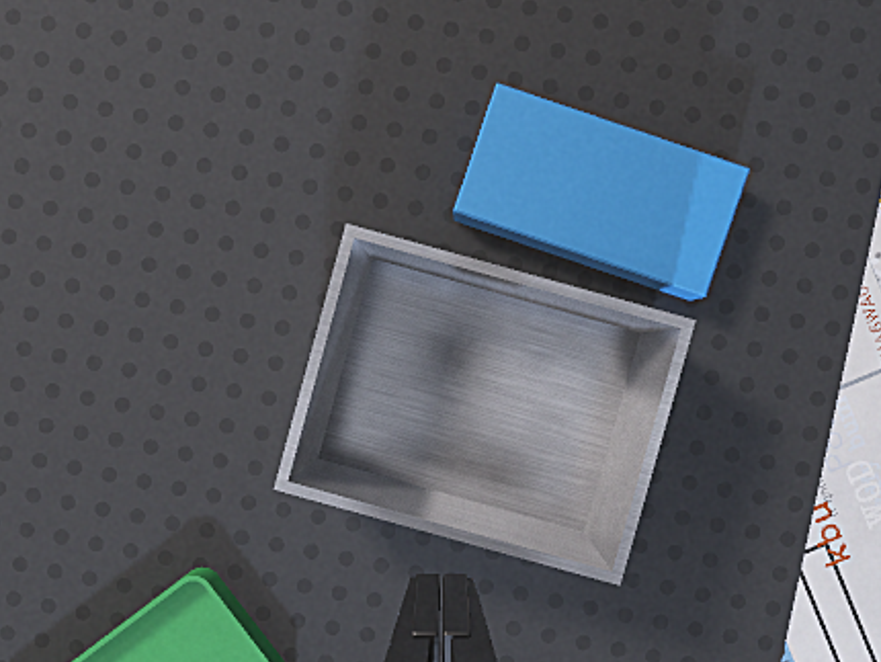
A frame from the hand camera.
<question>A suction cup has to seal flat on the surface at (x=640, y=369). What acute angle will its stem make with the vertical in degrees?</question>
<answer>About 89°.</answer>
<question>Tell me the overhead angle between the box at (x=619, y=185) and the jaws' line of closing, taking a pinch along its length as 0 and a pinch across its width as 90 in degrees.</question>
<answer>About 18°.</answer>
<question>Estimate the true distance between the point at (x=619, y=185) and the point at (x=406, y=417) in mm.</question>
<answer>About 115mm.</answer>
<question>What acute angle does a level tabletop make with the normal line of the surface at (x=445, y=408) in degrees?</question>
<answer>About 90°.</answer>
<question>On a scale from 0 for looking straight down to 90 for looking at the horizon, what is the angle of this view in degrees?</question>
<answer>About 2°.</answer>
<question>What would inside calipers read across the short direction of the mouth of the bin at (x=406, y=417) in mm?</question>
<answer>About 79mm.</answer>
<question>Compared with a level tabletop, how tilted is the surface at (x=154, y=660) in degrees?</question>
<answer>About 0°.</answer>
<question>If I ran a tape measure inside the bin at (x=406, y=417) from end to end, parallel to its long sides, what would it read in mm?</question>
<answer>About 105mm.</answer>
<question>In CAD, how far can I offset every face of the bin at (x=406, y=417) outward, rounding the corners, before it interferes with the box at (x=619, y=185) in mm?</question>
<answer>About 14mm.</answer>
